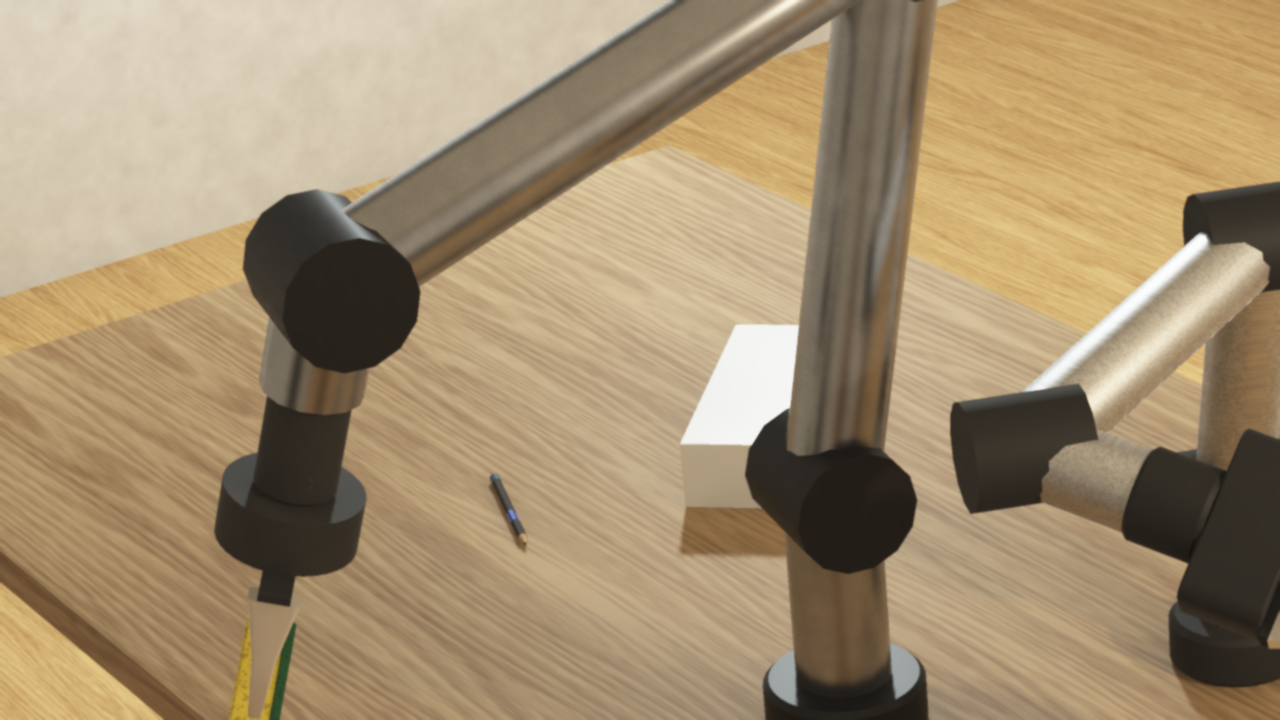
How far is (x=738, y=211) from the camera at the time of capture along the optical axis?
314.8 centimetres

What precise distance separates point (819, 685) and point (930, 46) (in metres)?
0.419

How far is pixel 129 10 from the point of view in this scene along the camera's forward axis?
5510mm

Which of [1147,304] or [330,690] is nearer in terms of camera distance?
[1147,304]

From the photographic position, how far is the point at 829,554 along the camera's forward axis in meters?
2.226

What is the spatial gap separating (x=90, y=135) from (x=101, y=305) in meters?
0.271

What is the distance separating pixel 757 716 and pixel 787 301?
676mm

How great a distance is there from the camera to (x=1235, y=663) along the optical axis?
2.313m

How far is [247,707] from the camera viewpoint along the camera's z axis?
2.142 meters

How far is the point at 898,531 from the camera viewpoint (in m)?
2.238

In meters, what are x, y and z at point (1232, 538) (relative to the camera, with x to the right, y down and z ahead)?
(0.329, 0.099, 2.011)

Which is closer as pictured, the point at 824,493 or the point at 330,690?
the point at 824,493

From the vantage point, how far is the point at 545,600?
2.517 m

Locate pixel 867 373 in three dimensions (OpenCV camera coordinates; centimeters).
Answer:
(13.8, 0.8, 220.4)

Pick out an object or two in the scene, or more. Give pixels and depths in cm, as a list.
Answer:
- pencil [508, 508]: 263.9 cm

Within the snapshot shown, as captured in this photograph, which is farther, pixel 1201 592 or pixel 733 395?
pixel 733 395

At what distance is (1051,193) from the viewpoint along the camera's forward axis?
18.195ft

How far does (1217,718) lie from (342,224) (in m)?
0.669
